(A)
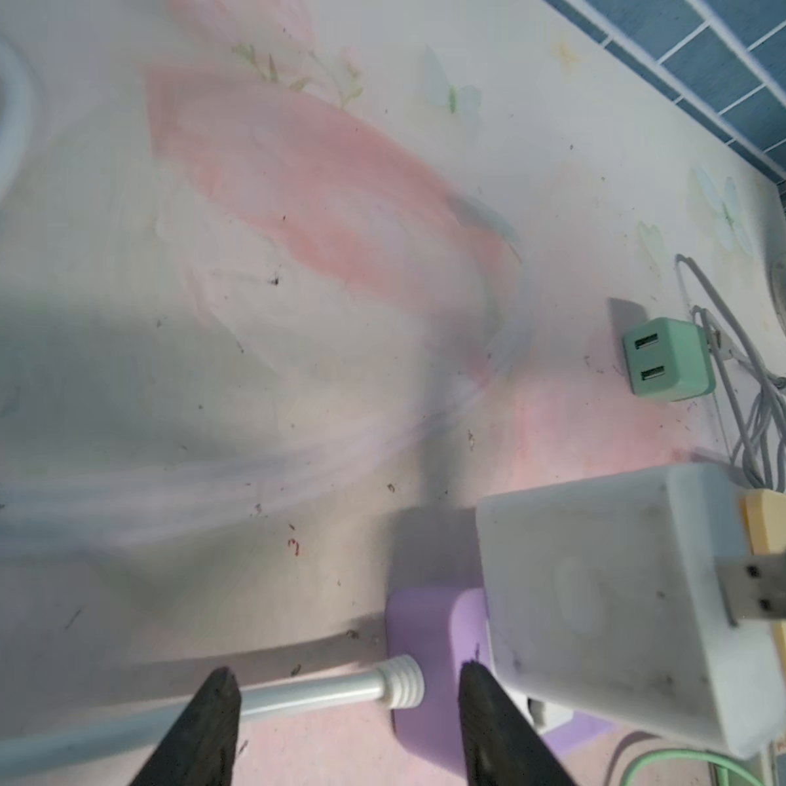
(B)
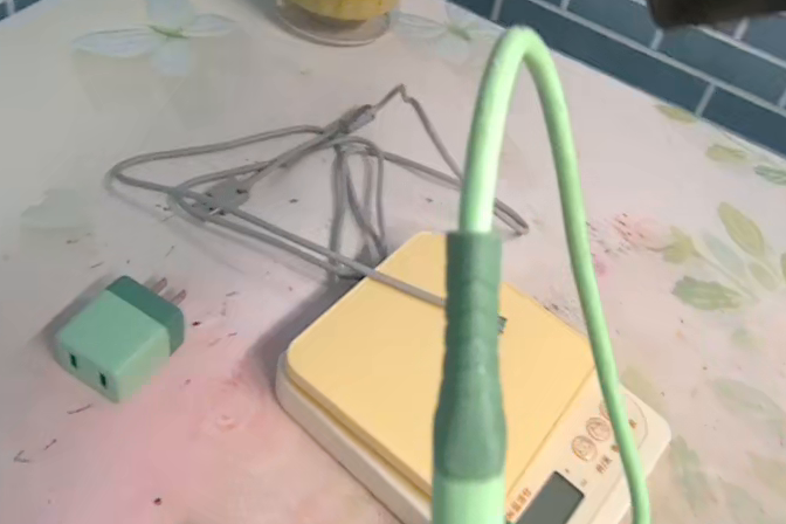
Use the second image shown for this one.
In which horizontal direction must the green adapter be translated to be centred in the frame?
Right.
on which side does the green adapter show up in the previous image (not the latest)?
Right.
